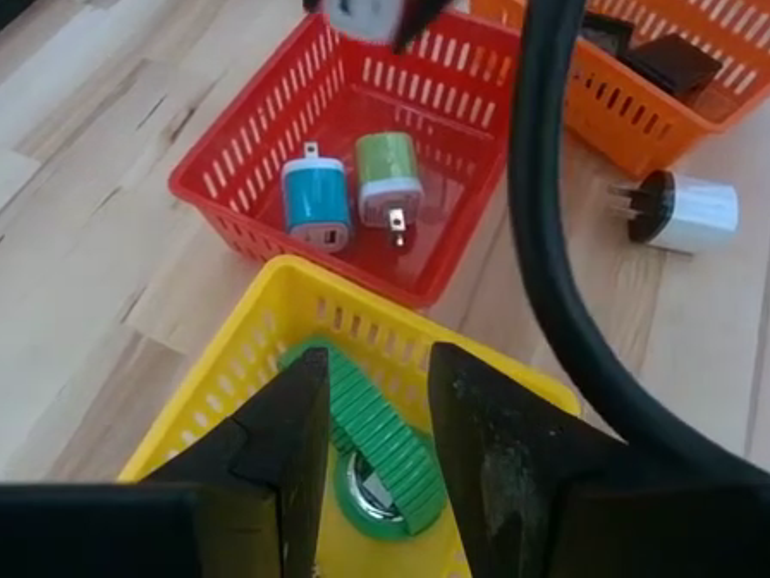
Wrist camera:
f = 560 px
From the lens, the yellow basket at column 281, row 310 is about 20.6 cm away.
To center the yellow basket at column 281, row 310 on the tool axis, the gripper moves 3.0 cm to the left and 2.8 cm down.
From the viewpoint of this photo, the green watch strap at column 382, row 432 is 18.6 cm away.
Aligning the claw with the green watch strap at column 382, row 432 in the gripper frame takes 0.6 cm to the right and 5.8 cm down.
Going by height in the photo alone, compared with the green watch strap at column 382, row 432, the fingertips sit higher.
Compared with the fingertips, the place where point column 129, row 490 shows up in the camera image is lower.
